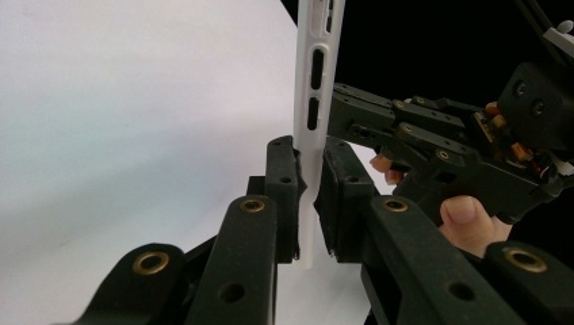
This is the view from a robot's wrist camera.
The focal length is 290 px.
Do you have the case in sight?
Yes.
